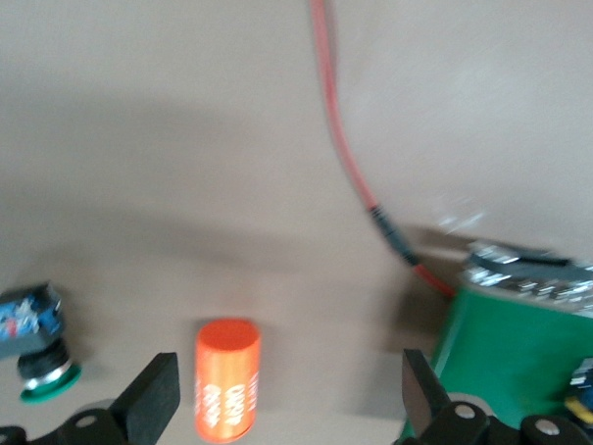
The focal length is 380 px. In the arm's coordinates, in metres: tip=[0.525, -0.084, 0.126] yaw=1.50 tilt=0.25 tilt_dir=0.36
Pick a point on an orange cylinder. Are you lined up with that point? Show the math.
Orange cylinder: pixel (227, 378)
Spot straight below the gripper: (284, 244)
Offset right in the picture ≈ -0.045 m
Offset up in the picture ≈ -0.084 m
Picture right, in the arm's axes = (cos(yaw), sin(yaw)) = (cos(1.50), sin(1.50)) = (0.071, 0.997)
Picture up, in the arm's axes = (-sin(yaw), cos(yaw)) = (-0.997, 0.071)
Move = offset right · picture right + offset up · picture up = -0.045 · (0.071, 0.997) + (-0.084) · (-0.997, 0.071) = (0.081, -0.051) m
New position = tip + move = (0.525, -0.084) + (0.081, -0.051) = (0.606, -0.135) m
Distance to move = √(0.081² + (-0.051)²) = 0.096 m
Lined up (within 0.02 m)? 0.096 ≥ 0.02, so no
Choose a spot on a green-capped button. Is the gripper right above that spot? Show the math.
Green-capped button: pixel (38, 347)
Spot straight below the gripper: (284, 244)
Offset right in the picture ≈ -0.176 m
Offset up in the picture ≈ -0.056 m
Picture right, in the arm's axes = (cos(yaw), sin(yaw)) = (cos(1.50), sin(1.50)) = (0.071, 0.997)
Picture up, in the arm's axes = (-sin(yaw), cos(yaw)) = (-0.997, 0.071)
Move = offset right · picture right + offset up · picture up = -0.176 · (0.071, 0.997) + (-0.056) · (-0.997, 0.071) = (0.043, -0.179) m
New position = tip + move = (0.525, -0.084) + (0.043, -0.179) = (0.568, -0.263) m
Distance to move = √(0.043² + (-0.179)²) = 0.184 m
Lined up (within 0.02 m)? 0.184 ≥ 0.02, so no
